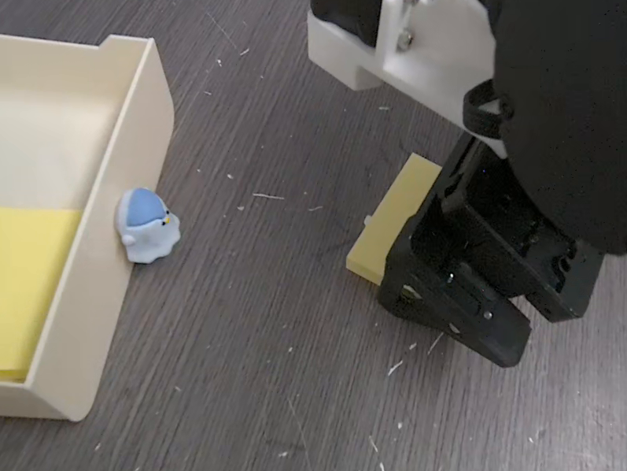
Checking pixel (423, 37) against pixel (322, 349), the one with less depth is pixel (423, 37).
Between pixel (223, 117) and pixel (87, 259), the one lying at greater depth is pixel (223, 117).
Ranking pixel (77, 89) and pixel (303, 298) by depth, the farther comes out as pixel (77, 89).
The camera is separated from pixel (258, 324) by 10 in.
